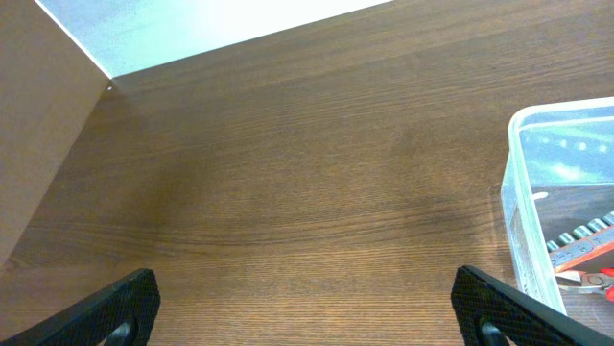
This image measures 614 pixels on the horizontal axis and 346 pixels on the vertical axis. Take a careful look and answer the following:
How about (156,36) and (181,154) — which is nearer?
(181,154)

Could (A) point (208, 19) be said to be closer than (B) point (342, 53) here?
No

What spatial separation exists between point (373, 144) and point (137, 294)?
0.323 meters

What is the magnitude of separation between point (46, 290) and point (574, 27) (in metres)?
0.750

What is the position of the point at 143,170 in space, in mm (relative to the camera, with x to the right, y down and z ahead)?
(-254, -5, 478)

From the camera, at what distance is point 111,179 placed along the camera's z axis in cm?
49.2

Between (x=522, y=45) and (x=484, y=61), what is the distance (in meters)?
0.051

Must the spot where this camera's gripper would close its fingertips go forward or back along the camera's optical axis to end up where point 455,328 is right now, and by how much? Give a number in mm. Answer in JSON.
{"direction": "forward", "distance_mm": 156}

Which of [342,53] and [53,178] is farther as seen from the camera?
[53,178]

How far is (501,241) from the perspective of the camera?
275 millimetres

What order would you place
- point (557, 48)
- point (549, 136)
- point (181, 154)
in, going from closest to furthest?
point (549, 136)
point (557, 48)
point (181, 154)

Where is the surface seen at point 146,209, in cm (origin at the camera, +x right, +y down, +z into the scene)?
(-22.5, 4.9, 43.2)

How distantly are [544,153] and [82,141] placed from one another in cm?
70.6

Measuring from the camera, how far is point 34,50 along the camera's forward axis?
1.781ft

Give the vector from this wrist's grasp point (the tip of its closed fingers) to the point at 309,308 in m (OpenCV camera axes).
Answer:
(0.002, 0.094, 0.198)

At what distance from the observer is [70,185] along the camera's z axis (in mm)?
517

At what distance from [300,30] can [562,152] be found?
0.452 metres

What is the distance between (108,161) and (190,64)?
0.241m

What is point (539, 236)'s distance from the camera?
0.574 ft

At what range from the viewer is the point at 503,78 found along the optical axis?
37.0cm

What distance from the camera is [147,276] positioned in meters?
0.090

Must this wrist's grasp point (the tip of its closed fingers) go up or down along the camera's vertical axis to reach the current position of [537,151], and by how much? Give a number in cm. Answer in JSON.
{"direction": "up", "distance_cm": 5.2}

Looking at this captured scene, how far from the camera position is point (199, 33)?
1.948 feet

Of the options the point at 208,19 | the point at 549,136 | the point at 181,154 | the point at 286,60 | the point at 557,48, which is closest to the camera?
the point at 549,136

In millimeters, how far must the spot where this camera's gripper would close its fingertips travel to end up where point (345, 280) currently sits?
216

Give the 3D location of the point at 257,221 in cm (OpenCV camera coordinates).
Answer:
(-5.9, 5.6, 36.4)

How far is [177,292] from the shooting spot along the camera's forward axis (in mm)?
344
